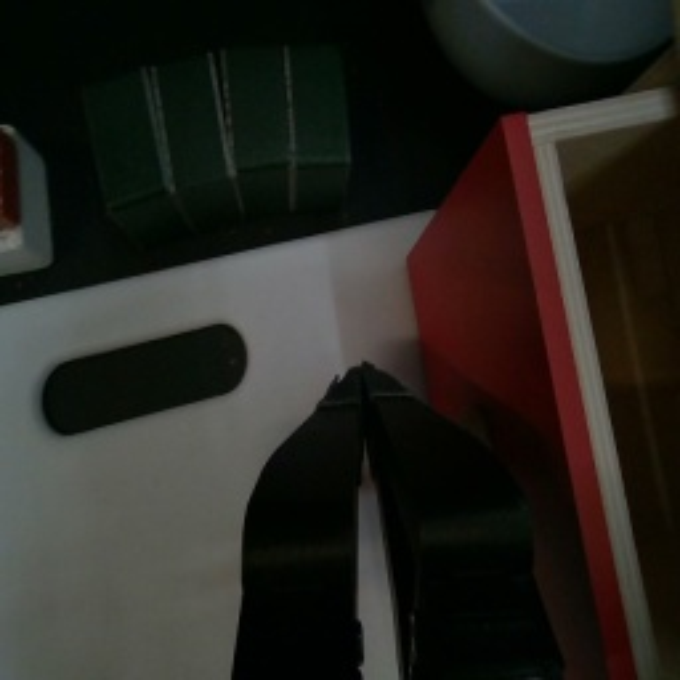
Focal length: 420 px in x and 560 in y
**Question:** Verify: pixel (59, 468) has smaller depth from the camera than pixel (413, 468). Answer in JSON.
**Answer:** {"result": false}

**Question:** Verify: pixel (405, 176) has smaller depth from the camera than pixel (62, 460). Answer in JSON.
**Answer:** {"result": false}

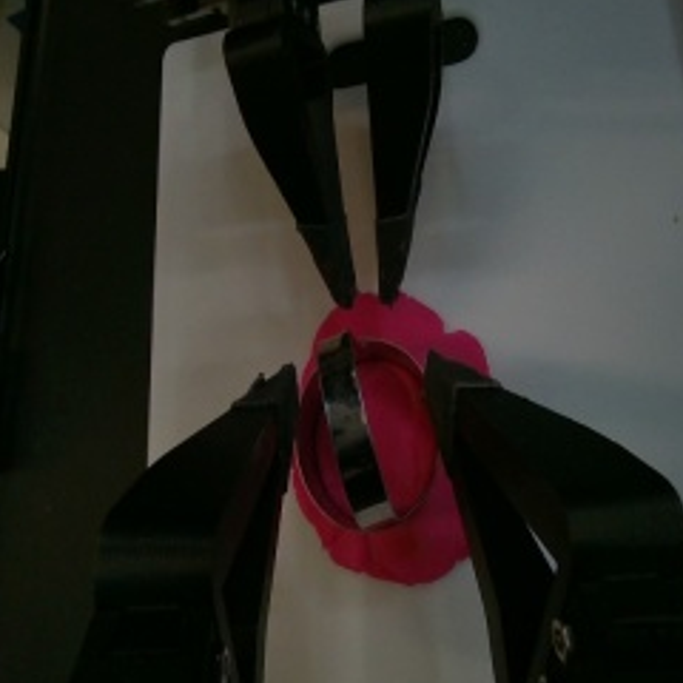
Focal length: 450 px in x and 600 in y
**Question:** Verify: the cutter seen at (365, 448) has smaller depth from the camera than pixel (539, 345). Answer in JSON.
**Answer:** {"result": true}

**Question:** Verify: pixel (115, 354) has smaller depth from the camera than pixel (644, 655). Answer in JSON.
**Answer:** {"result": false}

